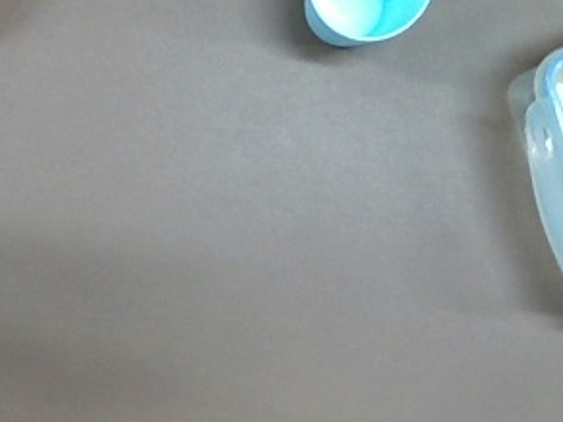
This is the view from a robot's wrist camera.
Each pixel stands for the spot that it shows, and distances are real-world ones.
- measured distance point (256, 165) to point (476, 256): 0.177 meters
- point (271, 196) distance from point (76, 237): 0.148 meters
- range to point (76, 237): 0.547 meters
